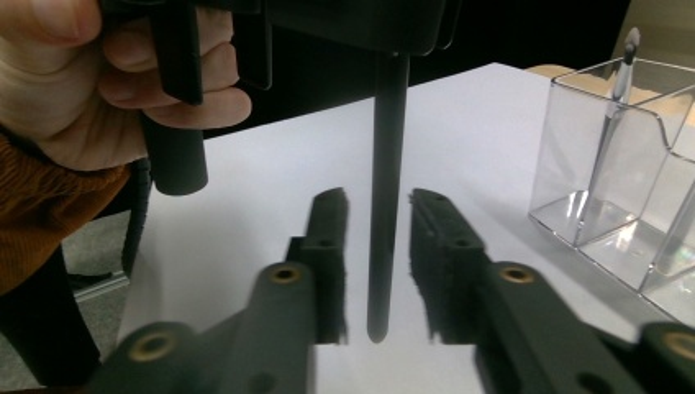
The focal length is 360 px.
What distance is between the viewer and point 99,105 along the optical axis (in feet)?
0.492

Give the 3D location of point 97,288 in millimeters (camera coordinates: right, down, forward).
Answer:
(-902, 331, 1277)

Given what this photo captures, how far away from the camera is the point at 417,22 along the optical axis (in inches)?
2.49

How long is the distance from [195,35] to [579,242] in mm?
237

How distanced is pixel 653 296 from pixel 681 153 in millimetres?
82

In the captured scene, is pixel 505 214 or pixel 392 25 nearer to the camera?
pixel 392 25

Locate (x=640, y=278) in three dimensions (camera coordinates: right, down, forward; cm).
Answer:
(15.9, 4.4, 19.1)

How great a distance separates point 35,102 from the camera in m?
0.132

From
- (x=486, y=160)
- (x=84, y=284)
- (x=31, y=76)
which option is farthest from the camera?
(x=84, y=284)

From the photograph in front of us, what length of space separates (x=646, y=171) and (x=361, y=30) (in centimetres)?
17.3

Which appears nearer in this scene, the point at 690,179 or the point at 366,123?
the point at 690,179

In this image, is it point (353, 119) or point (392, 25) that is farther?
point (353, 119)

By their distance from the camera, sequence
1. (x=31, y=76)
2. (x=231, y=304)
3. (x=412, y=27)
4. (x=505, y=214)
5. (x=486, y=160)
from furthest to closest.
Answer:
(x=486, y=160), (x=505, y=214), (x=231, y=304), (x=31, y=76), (x=412, y=27)

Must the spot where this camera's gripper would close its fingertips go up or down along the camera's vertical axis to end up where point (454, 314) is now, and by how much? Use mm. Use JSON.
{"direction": "down", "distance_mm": 19}

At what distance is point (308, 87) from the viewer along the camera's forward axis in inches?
32.79

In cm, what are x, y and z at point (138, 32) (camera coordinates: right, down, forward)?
(-6.4, -5.0, 10.9)

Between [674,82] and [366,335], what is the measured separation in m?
0.220

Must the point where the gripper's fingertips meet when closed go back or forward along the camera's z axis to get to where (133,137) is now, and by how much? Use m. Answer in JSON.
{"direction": "forward", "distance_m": 0.046}

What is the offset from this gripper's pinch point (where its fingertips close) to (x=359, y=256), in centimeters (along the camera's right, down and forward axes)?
(0.0, 3.6, 14.0)

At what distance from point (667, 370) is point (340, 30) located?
79 millimetres

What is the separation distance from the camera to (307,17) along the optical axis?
7.5 cm

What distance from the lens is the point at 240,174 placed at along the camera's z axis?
1.235ft

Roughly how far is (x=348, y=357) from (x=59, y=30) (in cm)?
18.1

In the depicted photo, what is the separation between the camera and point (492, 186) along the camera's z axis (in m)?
0.296

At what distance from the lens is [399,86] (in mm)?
76

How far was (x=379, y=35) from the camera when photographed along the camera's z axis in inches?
2.63

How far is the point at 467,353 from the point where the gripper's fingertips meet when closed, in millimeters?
118
